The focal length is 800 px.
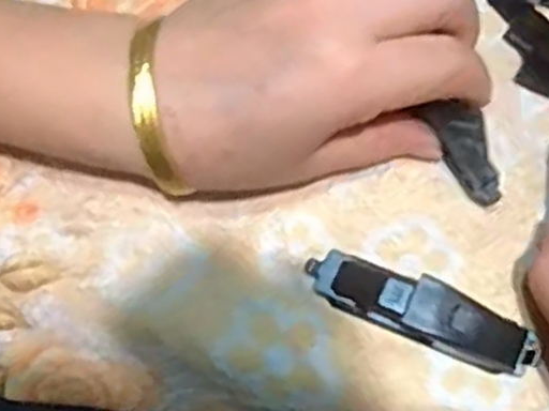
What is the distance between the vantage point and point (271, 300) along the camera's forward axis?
0.934ft

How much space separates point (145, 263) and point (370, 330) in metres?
0.08

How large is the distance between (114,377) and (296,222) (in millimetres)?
93

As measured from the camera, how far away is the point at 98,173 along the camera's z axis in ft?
0.99

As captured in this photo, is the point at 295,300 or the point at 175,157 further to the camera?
the point at 295,300

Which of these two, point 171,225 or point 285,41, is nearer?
point 285,41

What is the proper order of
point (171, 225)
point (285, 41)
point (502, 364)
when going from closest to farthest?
1. point (285, 41)
2. point (502, 364)
3. point (171, 225)

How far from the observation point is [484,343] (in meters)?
0.26

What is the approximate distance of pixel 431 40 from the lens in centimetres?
24.5

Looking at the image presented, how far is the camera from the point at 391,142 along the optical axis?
0.28 m

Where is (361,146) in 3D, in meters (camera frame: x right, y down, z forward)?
(0.030, -0.021, 0.276)

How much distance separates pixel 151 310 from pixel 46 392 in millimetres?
60

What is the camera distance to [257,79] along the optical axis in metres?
0.24

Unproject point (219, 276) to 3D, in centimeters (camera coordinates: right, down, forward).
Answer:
(-2.0, 2.5, 28.9)

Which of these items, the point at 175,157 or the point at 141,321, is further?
the point at 141,321

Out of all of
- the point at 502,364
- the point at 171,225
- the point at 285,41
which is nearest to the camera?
the point at 285,41

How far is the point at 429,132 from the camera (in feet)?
0.93

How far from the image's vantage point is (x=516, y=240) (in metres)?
0.28

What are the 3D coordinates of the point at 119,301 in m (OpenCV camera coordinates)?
(-0.054, 0.034, 0.289)

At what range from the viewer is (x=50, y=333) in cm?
30.1

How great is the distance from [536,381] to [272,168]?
0.12 metres

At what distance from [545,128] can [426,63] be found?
7.9cm

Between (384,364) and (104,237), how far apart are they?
11.0 centimetres
